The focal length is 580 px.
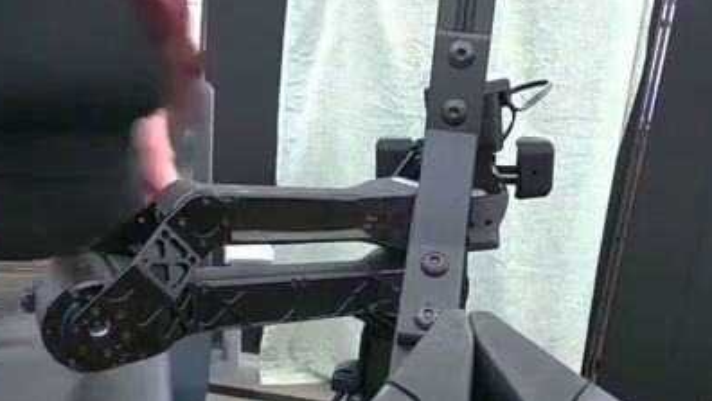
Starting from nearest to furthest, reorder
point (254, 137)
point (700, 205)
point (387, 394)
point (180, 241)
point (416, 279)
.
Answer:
point (387, 394) < point (416, 279) < point (180, 241) < point (700, 205) < point (254, 137)

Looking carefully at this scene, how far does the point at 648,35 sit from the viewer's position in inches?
74.24

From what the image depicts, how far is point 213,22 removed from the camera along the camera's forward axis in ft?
7.378

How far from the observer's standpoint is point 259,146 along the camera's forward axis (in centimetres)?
224.6

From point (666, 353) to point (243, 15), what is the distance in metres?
1.976

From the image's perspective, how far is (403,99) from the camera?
2050 mm

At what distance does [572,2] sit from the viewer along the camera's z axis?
1.900m

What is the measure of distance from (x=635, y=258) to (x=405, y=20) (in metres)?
1.164

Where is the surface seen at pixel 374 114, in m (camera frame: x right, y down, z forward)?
(0.074, -0.302, 2.080)

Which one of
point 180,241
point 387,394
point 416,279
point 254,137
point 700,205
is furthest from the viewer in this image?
point 254,137

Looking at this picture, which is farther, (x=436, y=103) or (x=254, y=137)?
(x=254, y=137)

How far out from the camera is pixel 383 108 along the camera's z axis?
207.0cm

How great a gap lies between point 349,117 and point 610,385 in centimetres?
138.0

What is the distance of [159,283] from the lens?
1.143ft

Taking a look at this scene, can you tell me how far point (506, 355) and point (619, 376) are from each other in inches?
89.56

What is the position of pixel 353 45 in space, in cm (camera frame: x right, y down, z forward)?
(-0.2, -54.0, 208.5)

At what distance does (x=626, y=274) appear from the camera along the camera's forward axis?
2.001 m

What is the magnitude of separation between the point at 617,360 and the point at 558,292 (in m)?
0.356

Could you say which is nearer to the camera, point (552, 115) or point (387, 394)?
point (387, 394)

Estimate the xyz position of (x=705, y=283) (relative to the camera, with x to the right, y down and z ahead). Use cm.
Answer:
(123.3, 28.9, 192.3)

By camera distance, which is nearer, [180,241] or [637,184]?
[180,241]

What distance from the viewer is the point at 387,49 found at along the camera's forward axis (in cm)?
205.1

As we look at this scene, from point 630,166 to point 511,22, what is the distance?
2.121ft
